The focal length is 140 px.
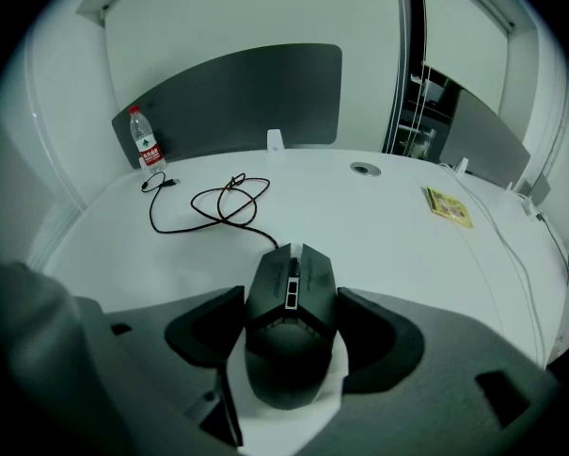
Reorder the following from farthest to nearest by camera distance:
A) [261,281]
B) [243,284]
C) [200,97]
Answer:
[200,97] > [243,284] > [261,281]

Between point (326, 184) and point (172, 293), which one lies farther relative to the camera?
point (326, 184)

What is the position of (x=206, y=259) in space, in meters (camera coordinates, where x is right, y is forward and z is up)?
(-0.087, 0.147, -0.036)

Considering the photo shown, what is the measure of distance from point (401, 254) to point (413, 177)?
0.23 m

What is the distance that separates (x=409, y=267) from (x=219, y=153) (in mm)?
495

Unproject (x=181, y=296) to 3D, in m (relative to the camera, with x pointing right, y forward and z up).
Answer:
(-0.105, 0.119, -0.070)

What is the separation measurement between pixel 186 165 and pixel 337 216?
0.43 metres

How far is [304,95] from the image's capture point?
0.24 m

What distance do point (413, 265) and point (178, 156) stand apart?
2.077 ft

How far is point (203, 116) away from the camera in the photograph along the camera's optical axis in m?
0.28

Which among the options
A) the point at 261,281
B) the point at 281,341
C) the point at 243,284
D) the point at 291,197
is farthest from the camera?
the point at 291,197

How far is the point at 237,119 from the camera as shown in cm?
29.0

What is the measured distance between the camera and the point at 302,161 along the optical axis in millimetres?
294

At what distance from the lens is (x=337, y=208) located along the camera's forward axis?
0.618 feet

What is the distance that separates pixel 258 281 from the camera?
0.357 ft

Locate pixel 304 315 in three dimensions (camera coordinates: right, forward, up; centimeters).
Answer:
(1.3, 8.6, -5.8)

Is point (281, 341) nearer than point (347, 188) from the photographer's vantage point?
Yes

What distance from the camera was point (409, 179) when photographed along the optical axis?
23.2 centimetres

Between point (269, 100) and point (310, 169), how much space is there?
0.635 feet

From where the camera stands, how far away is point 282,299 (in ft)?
0.30

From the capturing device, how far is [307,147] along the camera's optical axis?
0.36m

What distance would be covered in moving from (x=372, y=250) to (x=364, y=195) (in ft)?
0.34

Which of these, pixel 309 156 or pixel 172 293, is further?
pixel 309 156
